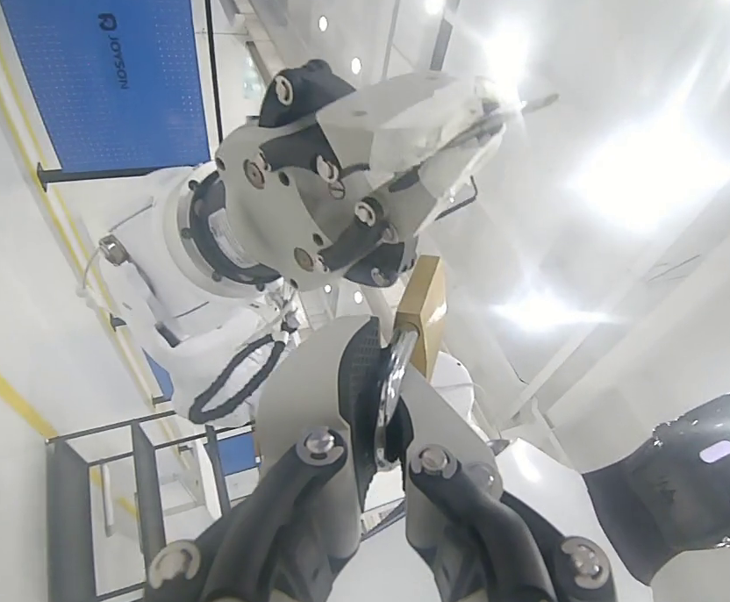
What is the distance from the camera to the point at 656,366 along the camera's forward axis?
304.7 centimetres

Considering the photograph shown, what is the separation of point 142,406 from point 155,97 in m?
3.02

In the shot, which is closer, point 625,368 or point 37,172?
point 37,172

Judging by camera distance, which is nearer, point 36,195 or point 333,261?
point 333,261

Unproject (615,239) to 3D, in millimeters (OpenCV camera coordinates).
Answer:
(2021, -507, 3327)

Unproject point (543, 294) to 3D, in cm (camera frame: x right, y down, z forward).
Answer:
(176.4, -7.1, 408.7)

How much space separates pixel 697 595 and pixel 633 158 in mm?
3365

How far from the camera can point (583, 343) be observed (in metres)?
3.65

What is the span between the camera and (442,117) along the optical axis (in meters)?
0.12

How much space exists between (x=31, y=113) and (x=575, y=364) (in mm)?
4440

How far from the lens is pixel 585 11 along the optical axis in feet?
11.01

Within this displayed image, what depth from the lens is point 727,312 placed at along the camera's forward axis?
255.6 cm

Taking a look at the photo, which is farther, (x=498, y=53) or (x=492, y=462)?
(x=498, y=53)

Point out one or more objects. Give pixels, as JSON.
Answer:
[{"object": "key", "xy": [526, 107]}]

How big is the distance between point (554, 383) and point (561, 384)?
7.9 cm

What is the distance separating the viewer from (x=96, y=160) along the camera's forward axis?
2.92 meters

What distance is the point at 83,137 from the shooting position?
2792 millimetres

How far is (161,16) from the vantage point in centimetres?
248.3
